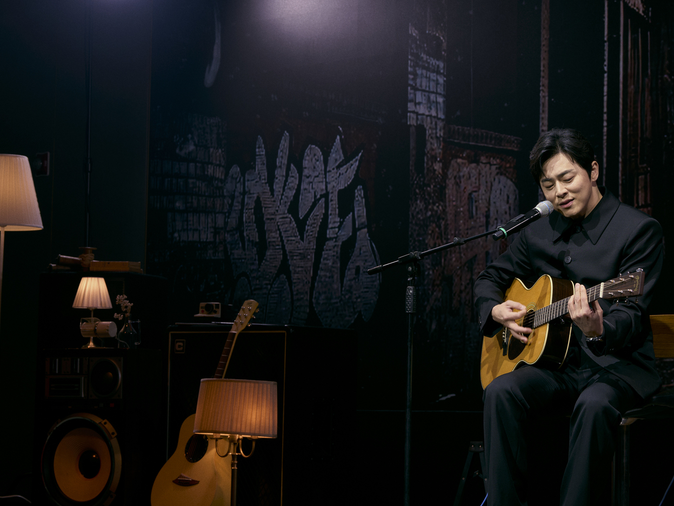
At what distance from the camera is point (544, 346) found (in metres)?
2.85

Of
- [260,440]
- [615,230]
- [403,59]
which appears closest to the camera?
[615,230]

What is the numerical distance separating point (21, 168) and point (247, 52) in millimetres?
1274

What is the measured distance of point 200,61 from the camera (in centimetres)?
531

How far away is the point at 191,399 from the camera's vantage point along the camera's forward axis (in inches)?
167

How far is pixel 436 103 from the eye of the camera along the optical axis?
4730 mm

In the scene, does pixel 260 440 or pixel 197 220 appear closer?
pixel 260 440

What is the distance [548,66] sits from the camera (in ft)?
14.6

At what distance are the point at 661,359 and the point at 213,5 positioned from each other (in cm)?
291

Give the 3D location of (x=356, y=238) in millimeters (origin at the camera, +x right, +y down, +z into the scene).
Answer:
(95, -69, 4913)

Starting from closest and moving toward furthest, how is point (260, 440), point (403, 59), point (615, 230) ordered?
point (615, 230) < point (260, 440) < point (403, 59)

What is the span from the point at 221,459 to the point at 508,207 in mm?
1624

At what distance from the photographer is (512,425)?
2757 millimetres

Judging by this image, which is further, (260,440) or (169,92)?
(169,92)

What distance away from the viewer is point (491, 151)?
180 inches

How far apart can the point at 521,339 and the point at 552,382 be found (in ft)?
0.49

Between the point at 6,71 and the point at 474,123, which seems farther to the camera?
the point at 6,71

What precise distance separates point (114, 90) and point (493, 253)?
6.95 ft

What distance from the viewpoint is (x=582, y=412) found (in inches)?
106

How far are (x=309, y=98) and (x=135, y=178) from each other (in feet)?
3.20

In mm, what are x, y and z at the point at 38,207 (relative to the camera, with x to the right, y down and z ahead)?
(-1371, -212, 4868)

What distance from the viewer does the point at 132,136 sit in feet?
17.4

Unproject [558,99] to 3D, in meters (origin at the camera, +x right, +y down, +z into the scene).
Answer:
(0.95, -0.66, 4.40)
